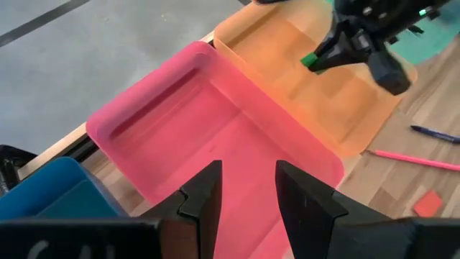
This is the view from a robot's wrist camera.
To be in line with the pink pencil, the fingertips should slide twenty-two centimetres to the right.
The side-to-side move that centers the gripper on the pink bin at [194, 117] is seven centimetres to the left.
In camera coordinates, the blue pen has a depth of thirty-seven centimetres.
